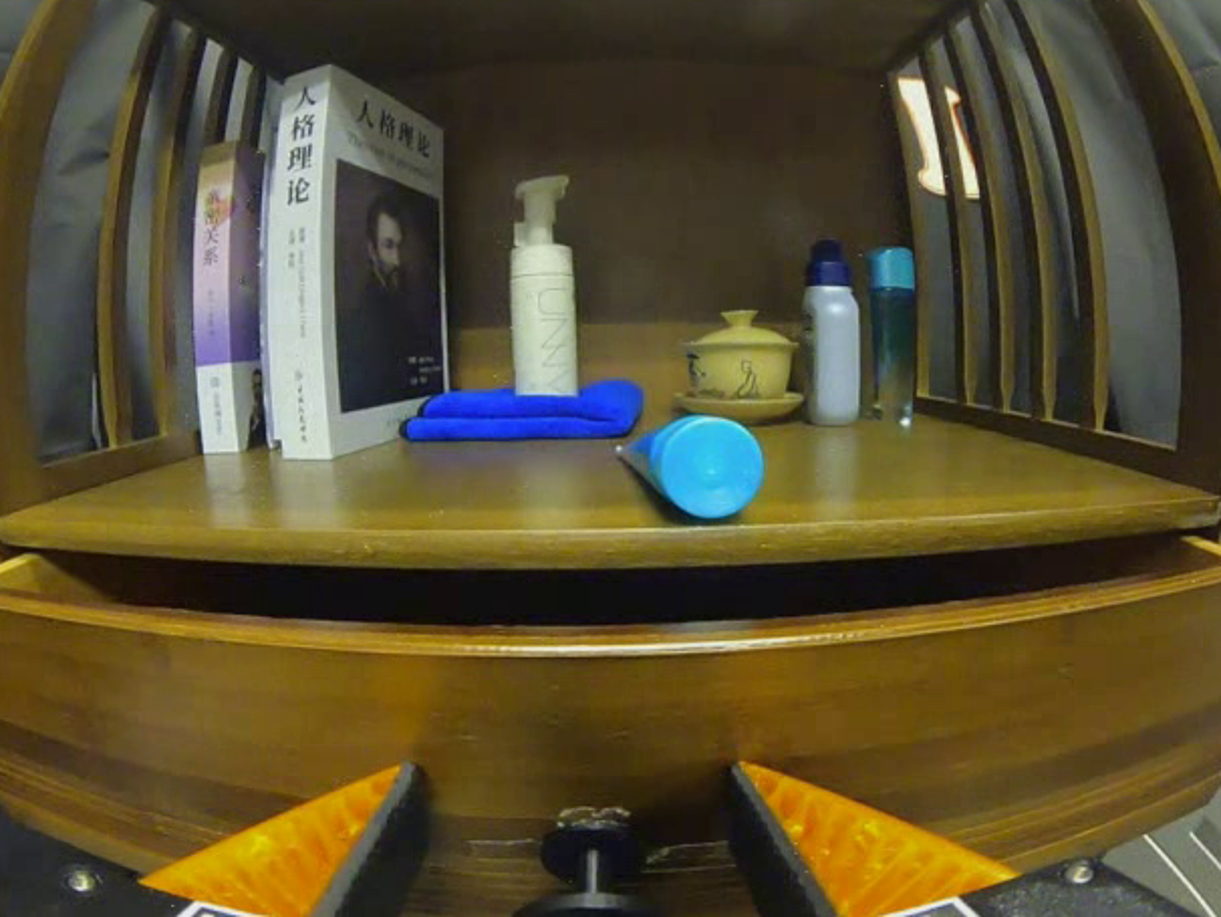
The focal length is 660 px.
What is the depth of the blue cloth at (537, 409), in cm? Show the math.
True size ~ 13.7 cm
Edge pixels: (417, 413), (641, 407)
Size in pixels = sqrt((641 - 417)**2 + (413 - 407)**2) = 224 px
Depth = focal length * true size / size in pixels = 660 * 13.7 / 224 = 40.4 cm
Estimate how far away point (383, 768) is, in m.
0.142
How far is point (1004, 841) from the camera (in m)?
0.145
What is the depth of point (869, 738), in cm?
13.7
